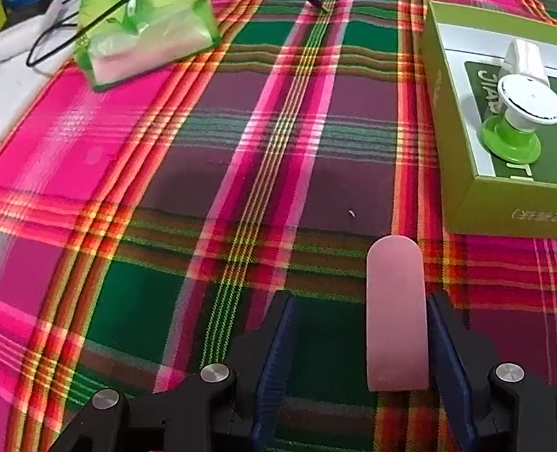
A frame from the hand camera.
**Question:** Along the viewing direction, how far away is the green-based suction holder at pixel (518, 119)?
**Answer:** 134 millimetres

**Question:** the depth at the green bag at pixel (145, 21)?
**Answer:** 194 millimetres

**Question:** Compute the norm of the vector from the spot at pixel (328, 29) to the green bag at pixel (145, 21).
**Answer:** 123 millimetres

